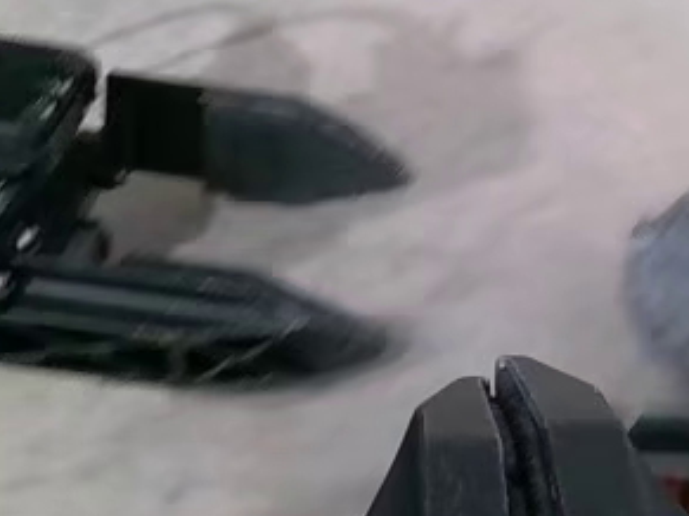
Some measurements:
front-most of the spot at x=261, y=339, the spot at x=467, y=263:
spot at x=261, y=339
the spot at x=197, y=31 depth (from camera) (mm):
336
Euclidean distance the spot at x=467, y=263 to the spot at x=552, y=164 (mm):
39
